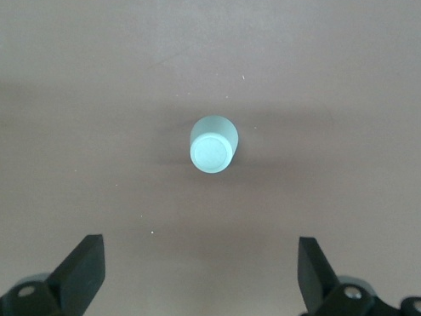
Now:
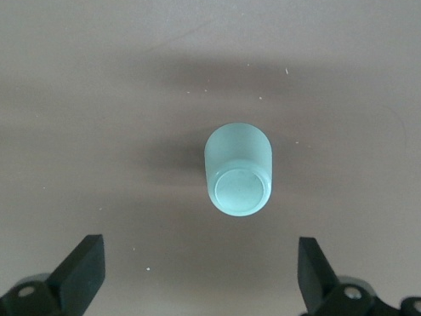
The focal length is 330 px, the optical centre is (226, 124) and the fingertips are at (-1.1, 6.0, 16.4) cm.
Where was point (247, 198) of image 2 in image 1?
[216, 158]
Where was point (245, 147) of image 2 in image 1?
[215, 126]
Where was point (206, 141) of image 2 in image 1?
[191, 129]
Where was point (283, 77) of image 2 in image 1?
[241, 82]
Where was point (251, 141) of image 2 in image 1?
[220, 123]
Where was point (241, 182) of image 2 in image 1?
[211, 147]
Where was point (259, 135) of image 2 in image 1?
[227, 121]
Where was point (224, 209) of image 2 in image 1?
[201, 167]
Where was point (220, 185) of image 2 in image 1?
[198, 150]
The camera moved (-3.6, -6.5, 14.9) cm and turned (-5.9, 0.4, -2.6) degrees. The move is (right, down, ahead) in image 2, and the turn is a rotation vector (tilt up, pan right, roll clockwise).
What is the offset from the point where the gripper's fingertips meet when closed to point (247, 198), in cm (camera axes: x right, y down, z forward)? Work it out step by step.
Same point in image 1: (216, 158)
Lens distortion: small
Corrected for the turn = (216, 158) rotated by (5.9, -0.4, 2.6) degrees = (213, 123)
Parallax in y = 123 - 198 = -75 px
Pixels from centre = 123 - 124 = -1 px
Depth = (focal length × move down - pixels from centre × move ahead) / parallax = (330 × (-6.5) - (-1) × 14.9) / (-75) = (-2145 - (-14.9)) / (-75) = -2130.1 / (-75) = 28.4 cm
Right of the camera = (x - centre x) × depth / focal length = (247 - 226) × 28.4 / 330 = 1.8 cm
Down from the camera = (y - centre y) × depth / focal length = (198 - 124) × 28.4 / 330 = 6.4 cm
Offset = (right, down, depth) - fingertips = (1.8, 6.4, 28.4) - (-1.1, 6.0, 16.4) = (2.9, 0.4, 12.0) cm
Between the fingers? no
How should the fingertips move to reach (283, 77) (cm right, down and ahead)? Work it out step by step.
Same point in image 1: (241, 82)
Lens distortion: small
Corrected for the turn = (241, 82) rotated by (5.9, -0.4, 2.6) degrees = (242, 48)
Parallax in x = 242 - 283 = -41 px
Pixels from centre = 242 - 226 = 16 px
Depth = (focal length × move right - pixels from centre × move ahead) / parallax = (330 × (-3.6) - 16 × 14.9) / (-41) = (-1188 - 238.4) / (-41) = -1426.4 / (-41) = 34.8 cm
Right of the camera = (x - centre x) × depth / focal length = (283 - 226) × 34.8 / 330 = 6.0 cm
Down from the camera = (y - centre y) × depth / focal length = (77 - 124) × 34.8 / 330 = -5.0 cm
Offset = (right, down, depth) - fingertips = (6.0, -5.0, 34.8) - (-1.1, 6.0, 16.4) = (7.1, -11.0, 18.4) cm
Between the fingers? no
